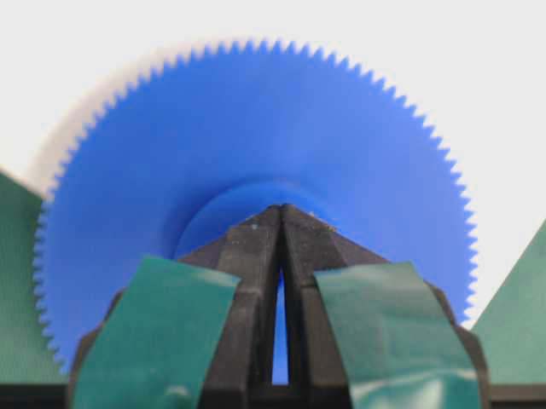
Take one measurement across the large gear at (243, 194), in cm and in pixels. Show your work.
Real span ≈ 14.2 cm
Edge pixels: (40, 220), (450, 169)
Span in the image = √((450 − 40)² + (220 − 169)²) = 413 px
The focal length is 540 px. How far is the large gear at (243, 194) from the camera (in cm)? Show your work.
Distance = focal length × real span / span in the image = 540 × 14.2 / 413 = 18.6 cm
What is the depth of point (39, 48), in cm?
19.3
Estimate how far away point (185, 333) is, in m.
0.071
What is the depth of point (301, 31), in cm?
20.0
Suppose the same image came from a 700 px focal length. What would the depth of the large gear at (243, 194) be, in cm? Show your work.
Distance = focal length × real span / span in the image = 700 × 14.2 / 413 = 24.1 cm
